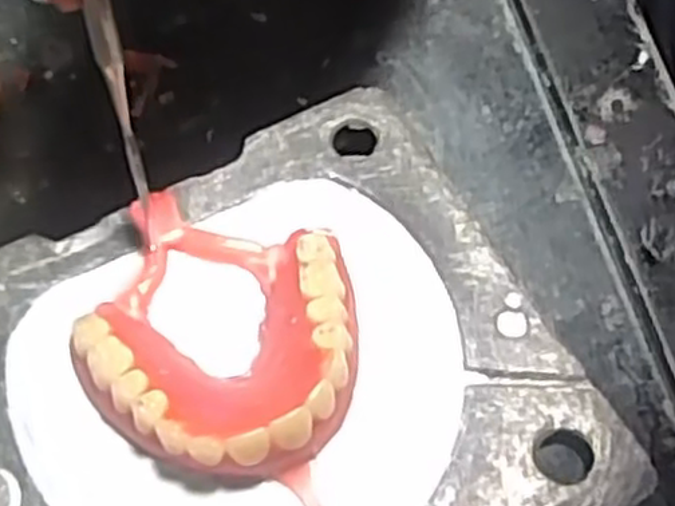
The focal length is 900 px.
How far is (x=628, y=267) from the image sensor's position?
0.855 ft

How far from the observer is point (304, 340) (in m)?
0.189

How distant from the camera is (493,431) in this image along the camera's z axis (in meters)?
0.185

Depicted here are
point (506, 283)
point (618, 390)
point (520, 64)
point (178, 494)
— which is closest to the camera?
point (178, 494)

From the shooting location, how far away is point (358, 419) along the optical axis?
189 millimetres

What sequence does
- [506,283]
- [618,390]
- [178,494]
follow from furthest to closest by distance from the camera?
1. [618,390]
2. [506,283]
3. [178,494]

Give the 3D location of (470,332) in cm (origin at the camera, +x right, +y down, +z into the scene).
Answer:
(2.8, 1.7, 19.7)

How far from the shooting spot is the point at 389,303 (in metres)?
0.203

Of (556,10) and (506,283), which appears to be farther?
(556,10)

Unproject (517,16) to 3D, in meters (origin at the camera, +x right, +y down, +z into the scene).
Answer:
(0.052, -0.069, 0.280)

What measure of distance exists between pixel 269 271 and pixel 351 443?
0.045 m

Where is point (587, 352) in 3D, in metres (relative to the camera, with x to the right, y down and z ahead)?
(0.067, 0.027, 0.250)

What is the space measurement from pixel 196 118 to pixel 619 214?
4.83 inches

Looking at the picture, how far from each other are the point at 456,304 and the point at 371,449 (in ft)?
0.124

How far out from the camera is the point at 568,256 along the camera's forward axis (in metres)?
0.259

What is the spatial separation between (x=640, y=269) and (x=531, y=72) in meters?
0.065

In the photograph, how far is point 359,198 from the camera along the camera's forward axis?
21.4 centimetres

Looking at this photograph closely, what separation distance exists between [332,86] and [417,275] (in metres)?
0.084

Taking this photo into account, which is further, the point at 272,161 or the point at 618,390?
the point at 618,390

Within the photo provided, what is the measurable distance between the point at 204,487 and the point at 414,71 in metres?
0.144

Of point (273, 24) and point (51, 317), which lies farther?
point (273, 24)

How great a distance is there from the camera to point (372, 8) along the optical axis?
0.908 ft

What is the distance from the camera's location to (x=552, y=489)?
180 mm
